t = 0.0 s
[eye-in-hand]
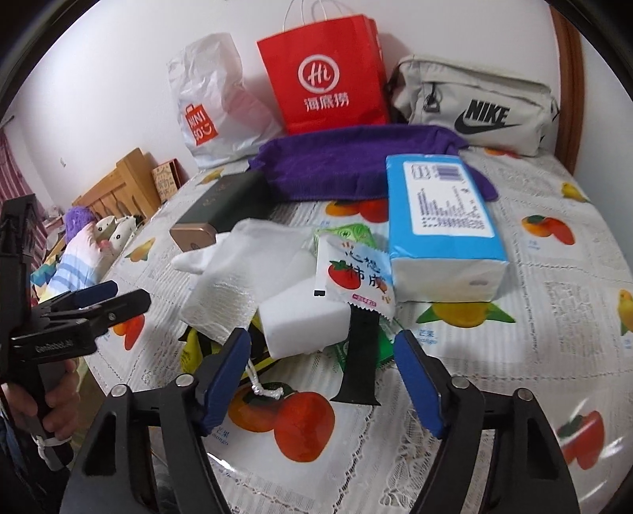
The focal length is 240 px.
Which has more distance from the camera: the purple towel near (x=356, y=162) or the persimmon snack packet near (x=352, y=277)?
purple towel
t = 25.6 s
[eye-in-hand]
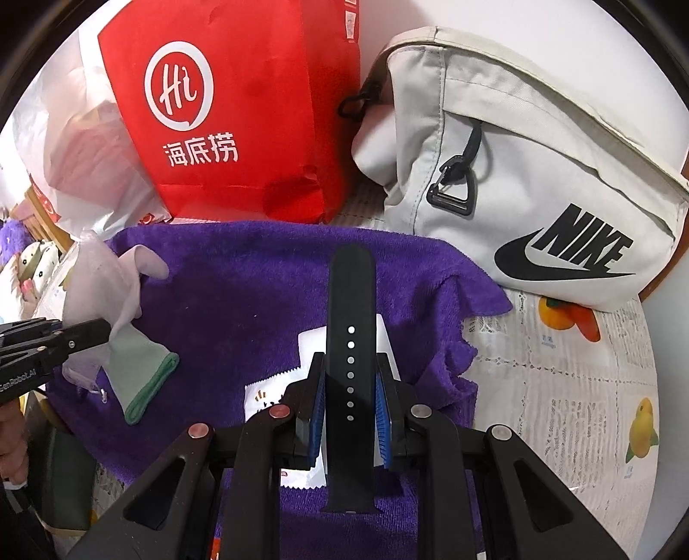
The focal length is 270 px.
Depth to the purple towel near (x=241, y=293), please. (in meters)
0.198
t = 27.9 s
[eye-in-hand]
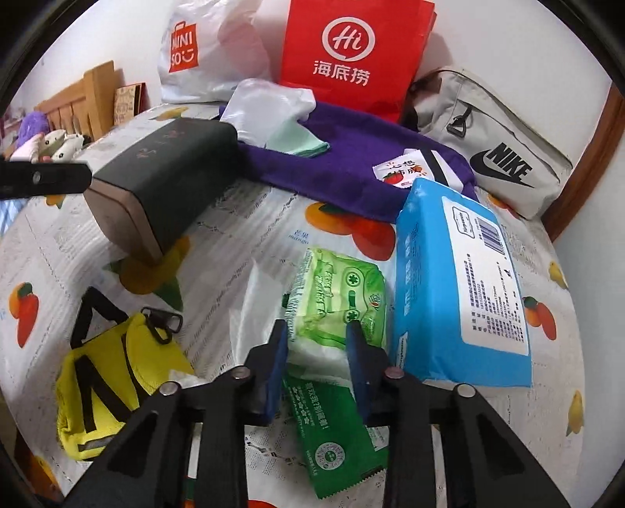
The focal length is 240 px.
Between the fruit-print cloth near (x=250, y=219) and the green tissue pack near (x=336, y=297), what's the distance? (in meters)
0.108
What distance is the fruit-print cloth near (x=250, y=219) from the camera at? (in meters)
0.193
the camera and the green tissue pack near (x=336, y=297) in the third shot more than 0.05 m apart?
Yes
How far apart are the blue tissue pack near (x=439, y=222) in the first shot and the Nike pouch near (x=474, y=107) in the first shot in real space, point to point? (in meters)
0.350
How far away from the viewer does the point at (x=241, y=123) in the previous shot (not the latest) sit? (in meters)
0.152
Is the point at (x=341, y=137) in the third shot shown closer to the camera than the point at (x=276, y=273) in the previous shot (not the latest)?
No
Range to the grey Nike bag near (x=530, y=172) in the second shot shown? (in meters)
0.123
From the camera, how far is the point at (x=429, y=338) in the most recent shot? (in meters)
0.098
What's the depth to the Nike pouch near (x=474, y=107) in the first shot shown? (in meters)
0.302
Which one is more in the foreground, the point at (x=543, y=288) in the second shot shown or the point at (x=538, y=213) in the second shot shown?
point at (x=538, y=213) in the second shot shown
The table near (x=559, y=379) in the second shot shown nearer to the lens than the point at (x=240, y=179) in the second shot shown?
Yes
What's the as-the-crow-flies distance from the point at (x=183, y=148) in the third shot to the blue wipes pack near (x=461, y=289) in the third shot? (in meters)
0.200
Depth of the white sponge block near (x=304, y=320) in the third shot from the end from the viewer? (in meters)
0.133
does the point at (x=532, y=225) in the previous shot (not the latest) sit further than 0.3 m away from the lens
No
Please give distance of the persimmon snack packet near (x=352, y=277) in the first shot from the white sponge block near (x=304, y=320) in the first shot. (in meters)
0.041
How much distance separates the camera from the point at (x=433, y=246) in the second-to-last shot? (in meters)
0.176
